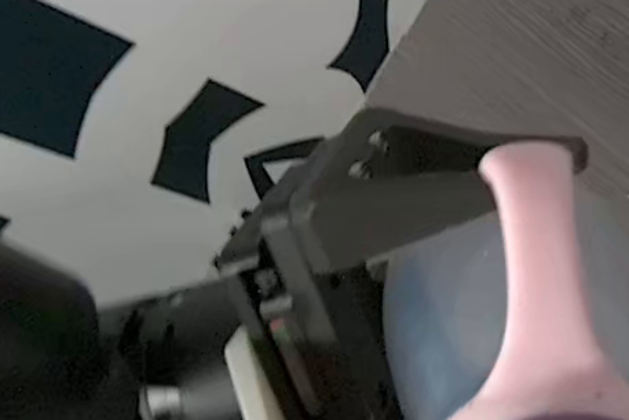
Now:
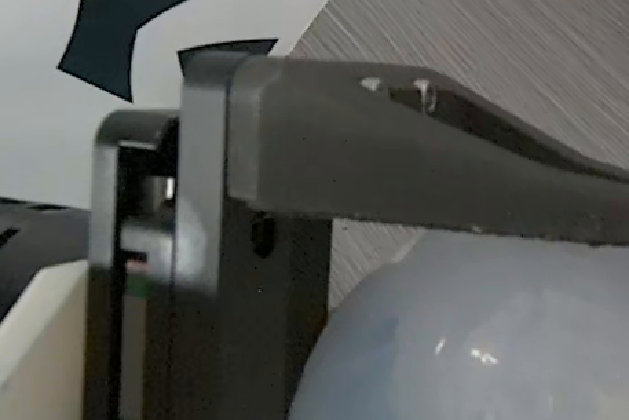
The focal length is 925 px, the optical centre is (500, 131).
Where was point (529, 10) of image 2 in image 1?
[534, 98]
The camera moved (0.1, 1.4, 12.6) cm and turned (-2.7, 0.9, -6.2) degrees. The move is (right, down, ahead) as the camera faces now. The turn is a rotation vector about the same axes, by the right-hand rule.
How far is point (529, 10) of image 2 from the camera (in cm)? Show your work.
Match in image 1: (534, 98)
Lens distortion: small, but non-square pixels can throw off triangulation
Estimated depth: about 51.8 cm
